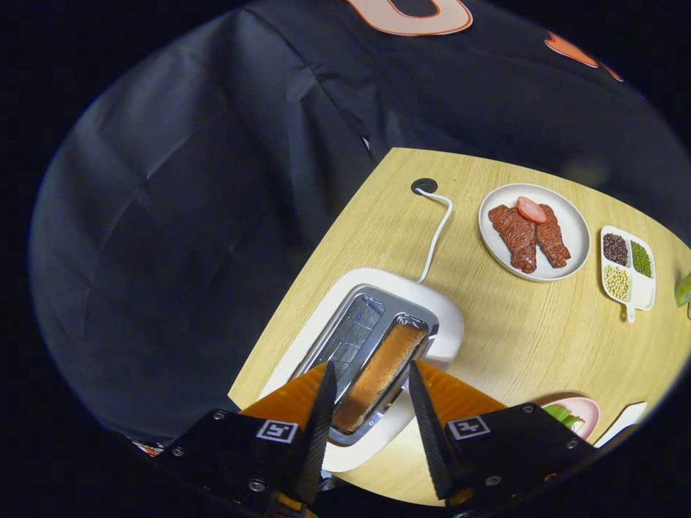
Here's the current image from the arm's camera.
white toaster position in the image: (440, 316)
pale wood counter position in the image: (522, 338)
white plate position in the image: (569, 241)
